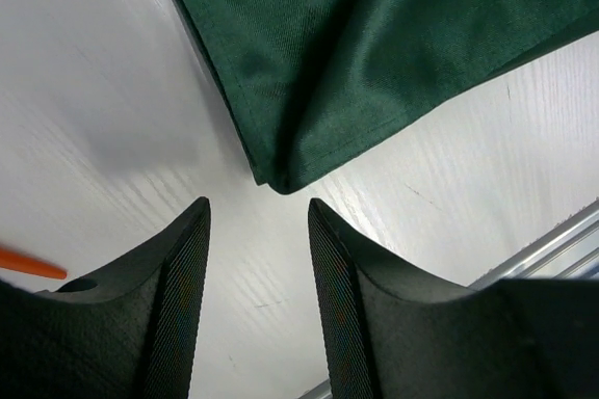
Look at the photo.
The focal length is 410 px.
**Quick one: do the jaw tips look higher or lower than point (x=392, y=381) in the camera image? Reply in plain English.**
In the camera image, the jaw tips appear higher than point (x=392, y=381).

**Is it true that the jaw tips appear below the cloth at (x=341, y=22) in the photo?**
Yes.

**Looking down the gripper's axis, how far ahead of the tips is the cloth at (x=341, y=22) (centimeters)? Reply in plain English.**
Only counting the approach direction, the cloth is forward of the fingertip plane by 6.0 centimetres.

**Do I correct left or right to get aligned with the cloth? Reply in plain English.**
Relative to the end effector, the cloth falls on the right.

